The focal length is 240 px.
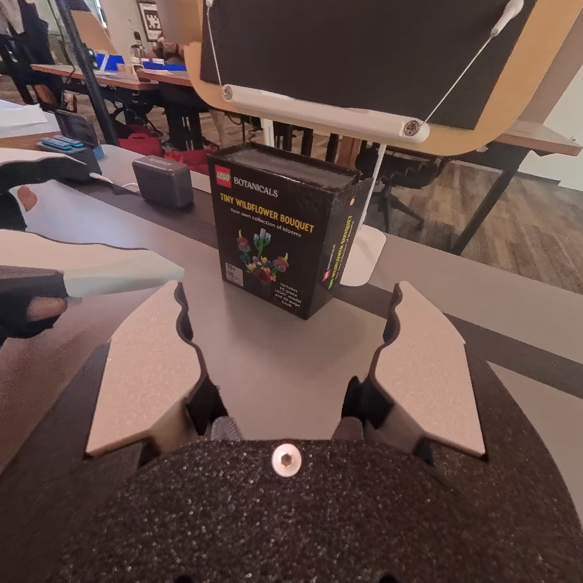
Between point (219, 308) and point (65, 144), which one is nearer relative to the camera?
point (219, 308)

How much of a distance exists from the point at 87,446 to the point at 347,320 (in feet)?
0.76

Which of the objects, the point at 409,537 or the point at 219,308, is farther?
the point at 219,308

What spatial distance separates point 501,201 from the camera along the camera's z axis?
8.567ft

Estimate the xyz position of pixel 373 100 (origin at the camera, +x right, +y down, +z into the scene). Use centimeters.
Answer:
(7.4, -17.2, 22.1)

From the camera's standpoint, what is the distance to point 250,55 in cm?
24.4

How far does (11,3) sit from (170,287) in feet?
15.93

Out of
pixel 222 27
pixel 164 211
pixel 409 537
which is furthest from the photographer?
pixel 164 211

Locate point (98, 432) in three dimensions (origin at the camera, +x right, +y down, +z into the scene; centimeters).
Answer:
(-4.6, 3.3, 5.8)

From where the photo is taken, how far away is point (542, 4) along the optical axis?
170 millimetres

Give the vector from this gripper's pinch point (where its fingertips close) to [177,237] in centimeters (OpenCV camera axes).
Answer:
(-15.7, -6.7, 19.4)

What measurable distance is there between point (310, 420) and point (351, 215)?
16.4 cm

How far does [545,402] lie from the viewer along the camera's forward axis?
213 mm

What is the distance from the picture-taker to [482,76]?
0.19 meters

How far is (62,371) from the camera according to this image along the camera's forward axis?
192 mm

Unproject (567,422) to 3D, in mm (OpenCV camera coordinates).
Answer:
(228, 108, 202)

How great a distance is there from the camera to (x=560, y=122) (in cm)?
289.9

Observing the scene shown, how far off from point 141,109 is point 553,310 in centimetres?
292.3

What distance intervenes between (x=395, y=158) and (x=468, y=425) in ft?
5.33

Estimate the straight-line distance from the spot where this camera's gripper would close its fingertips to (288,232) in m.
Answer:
0.07

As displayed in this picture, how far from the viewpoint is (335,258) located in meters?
0.22

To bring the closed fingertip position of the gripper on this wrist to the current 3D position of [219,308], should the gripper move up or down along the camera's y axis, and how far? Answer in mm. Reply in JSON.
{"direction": "down", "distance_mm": 26}

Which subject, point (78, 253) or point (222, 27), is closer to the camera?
point (78, 253)

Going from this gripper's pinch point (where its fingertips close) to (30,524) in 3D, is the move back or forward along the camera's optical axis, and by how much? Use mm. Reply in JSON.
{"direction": "back", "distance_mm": 100}

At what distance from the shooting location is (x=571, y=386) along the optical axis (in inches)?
8.95

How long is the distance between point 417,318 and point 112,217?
0.42 metres

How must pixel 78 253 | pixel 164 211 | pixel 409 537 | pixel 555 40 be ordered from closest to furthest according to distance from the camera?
1. pixel 409 537
2. pixel 78 253
3. pixel 555 40
4. pixel 164 211
